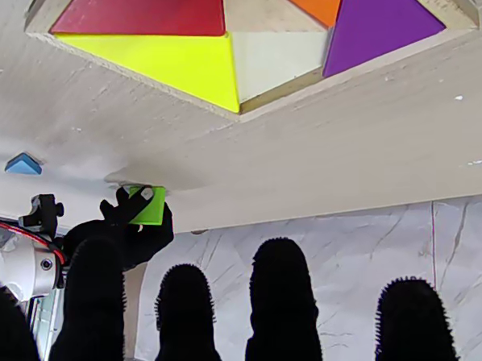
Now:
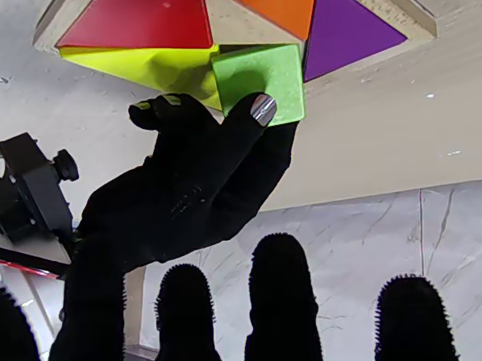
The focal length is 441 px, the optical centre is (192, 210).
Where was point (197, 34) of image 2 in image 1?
[208, 18]
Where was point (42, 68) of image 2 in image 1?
[35, 59]
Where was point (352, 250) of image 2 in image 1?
[359, 264]
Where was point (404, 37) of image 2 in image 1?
[442, 25]
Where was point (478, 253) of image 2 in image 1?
out of view
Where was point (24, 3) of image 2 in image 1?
out of view
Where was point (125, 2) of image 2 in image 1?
out of view
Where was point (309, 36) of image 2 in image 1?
[336, 23]
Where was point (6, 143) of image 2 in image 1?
moved
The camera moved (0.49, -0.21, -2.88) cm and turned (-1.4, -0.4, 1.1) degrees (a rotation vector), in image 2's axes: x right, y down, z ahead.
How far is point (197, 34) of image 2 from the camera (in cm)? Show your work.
Same point in image 1: (208, 18)
Lens distortion: small
Without the rotation = (208, 18) rotated by (1.4, 0.4, -1.1) degrees = (207, 5)
Parallax in y = 5 − 34 = -29 px
Pixels from centre = 5 − 210 = -205 px
Depth = (focal length × move down − pixels from centre × move ahead) ÷ parallax = (441 × (-0.21) − (-205) × (-2.88)) ÷ (-29) = (-92.61 − 590.4) ÷ (-29) = -683.01 ÷ (-29) = 23.6 cm
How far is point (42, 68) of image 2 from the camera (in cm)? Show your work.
Same point in image 1: (35, 59)
Lens distortion: small
Without the rotation = (35, 59) rotated by (1.4, 0.4, -1.1) degrees = (34, 50)
Parallax in y = 50 − 68 = -18 px
Pixels from centre = 50 − 210 = -160 px
Depth = (focal length × move down − pixels from centre × move ahead) ÷ parallax = (441 × (-0.21) − (-160) × (-2.88)) ÷ (-18) = (-92.61 − 460.8) ÷ (-18) = -553.41 ÷ (-18) = 30.7 cm
